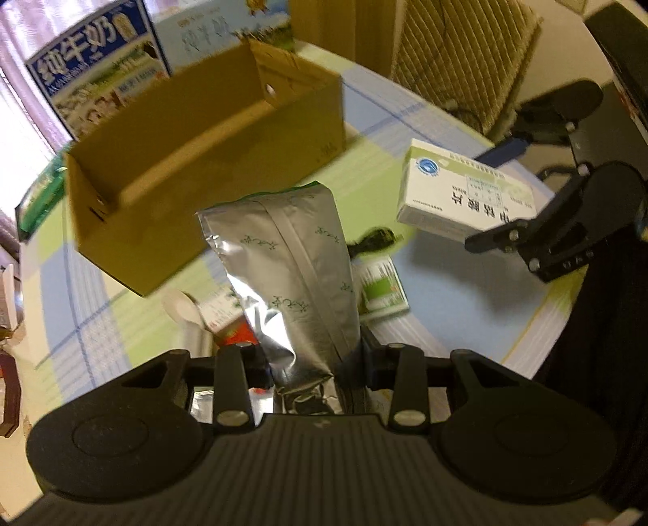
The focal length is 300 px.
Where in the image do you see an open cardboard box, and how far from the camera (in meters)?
(203, 162), 0.258 meters

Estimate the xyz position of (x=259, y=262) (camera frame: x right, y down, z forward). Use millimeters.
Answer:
(-25, 2, 120)

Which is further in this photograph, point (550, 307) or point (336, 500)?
point (550, 307)

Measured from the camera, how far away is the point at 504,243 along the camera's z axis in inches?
6.50

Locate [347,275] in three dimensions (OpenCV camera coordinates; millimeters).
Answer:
(11, 7, 135)

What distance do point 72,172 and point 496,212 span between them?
46.3cm

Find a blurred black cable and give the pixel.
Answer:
(377, 239)

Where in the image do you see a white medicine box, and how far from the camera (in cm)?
[458, 194], 19.4 cm

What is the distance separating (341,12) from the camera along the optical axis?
0.679m

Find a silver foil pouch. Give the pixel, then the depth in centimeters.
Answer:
(284,267), 12.1 centimeters

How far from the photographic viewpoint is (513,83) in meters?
0.603

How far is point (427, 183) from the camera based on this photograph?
0.195m

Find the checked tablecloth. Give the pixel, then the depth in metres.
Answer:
(446, 324), 0.290 metres

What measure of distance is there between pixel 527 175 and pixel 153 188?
0.491 m

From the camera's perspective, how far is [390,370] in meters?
0.100

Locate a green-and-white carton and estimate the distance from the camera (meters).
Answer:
(381, 291), 0.283 meters

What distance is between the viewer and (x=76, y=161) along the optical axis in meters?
0.304

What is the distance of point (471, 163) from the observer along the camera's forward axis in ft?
0.683

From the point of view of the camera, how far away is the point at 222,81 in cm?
40.2

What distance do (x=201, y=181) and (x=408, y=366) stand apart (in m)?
0.260

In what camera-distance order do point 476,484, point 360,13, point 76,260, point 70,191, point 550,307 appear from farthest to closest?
point 360,13
point 76,260
point 550,307
point 70,191
point 476,484

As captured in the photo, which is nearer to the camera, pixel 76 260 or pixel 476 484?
pixel 476 484

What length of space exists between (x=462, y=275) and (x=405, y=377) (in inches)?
10.76
